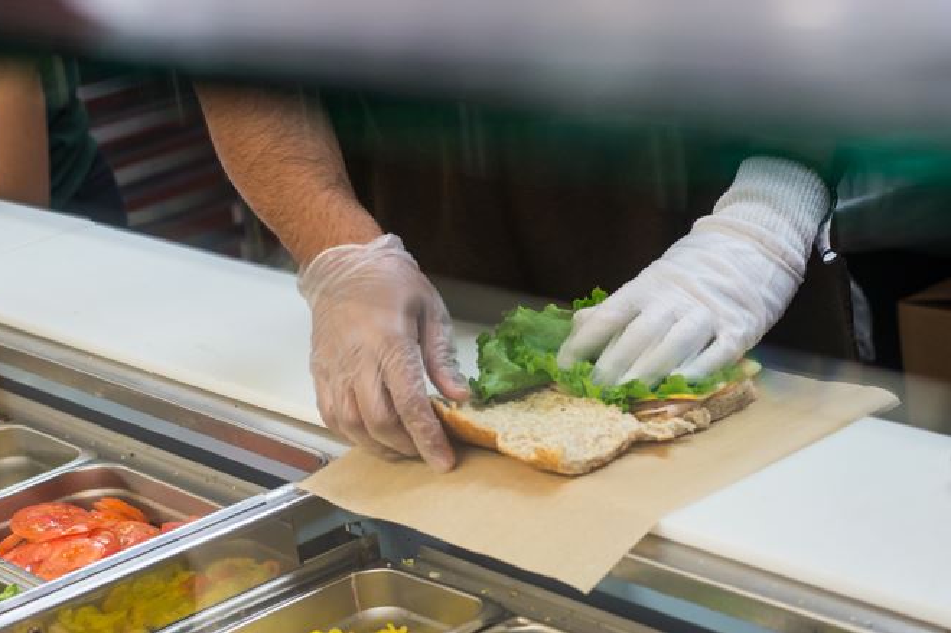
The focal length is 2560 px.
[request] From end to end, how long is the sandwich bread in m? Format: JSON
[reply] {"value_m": 0.19}
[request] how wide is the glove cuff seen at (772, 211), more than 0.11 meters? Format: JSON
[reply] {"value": false}
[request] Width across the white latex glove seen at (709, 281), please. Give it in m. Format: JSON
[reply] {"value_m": 0.08}
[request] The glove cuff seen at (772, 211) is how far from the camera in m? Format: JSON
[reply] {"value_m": 1.73}
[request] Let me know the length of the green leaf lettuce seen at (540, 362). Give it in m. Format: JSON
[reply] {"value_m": 0.17}
